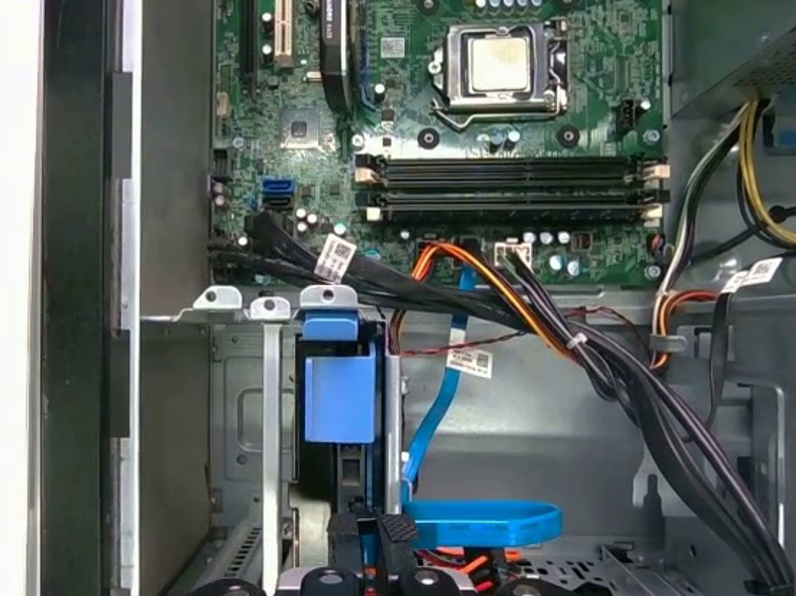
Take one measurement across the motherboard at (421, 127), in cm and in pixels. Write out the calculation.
Physical size: about 24.8 cm
Endpoints: (213, 127), (662, 127)
Size in the image = 662 - 213 = 449 px
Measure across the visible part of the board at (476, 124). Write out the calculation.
Physical size: about 24.6 cm
Endpoints: (216, 118), (661, 129)
Size in the image = sqrt((661 - 216)^2 + (129 - 118)^2) = 445 px
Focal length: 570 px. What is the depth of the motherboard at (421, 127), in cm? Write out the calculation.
Distance from the camera = focal length * physical size / size in the image = 570 * 24.8 / 449 = 31.5 cm
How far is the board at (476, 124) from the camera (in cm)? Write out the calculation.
Distance from the camera = focal length * physical size / size in the image = 570 * 24.6 / 445 = 31.5 cm
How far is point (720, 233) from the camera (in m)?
0.309
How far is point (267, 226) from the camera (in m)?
0.267
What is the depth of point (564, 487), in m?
0.325
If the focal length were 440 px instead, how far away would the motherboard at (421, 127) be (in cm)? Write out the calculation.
Distance from the camera = focal length * physical size / size in the image = 440 * 24.8 / 449 = 24.3 cm
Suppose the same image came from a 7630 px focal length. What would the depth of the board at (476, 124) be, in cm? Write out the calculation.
Distance from the camera = focal length * physical size / size in the image = 7630 * 24.6 / 445 = 421.8 cm
